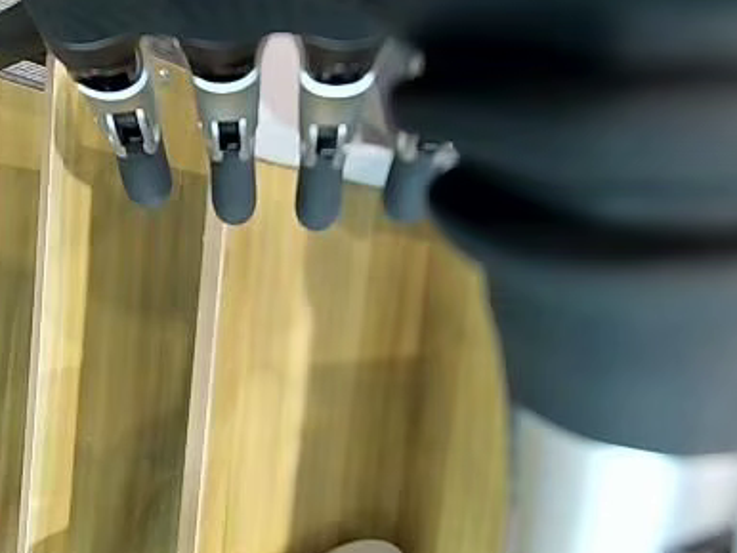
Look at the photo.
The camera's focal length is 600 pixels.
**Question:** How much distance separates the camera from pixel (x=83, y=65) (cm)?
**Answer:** The depth is 11.3 cm.

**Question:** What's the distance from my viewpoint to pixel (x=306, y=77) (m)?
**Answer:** Estimated at 0.120 m.

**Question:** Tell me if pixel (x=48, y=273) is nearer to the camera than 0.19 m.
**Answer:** No

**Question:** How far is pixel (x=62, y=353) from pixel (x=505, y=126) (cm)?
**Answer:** About 40.4 cm, straight-line.

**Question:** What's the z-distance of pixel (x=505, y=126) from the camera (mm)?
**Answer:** Its depth is about 54 mm.

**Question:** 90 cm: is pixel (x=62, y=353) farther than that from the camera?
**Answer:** No

